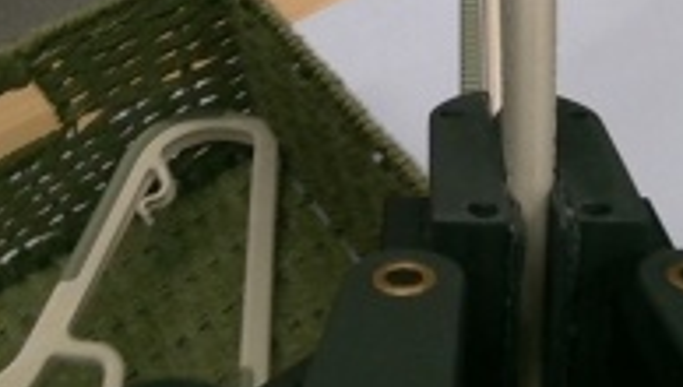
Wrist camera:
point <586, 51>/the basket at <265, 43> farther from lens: point <586, 51>
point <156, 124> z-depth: 368 millimetres
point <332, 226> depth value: 375 millimetres
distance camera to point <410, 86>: 434 millimetres
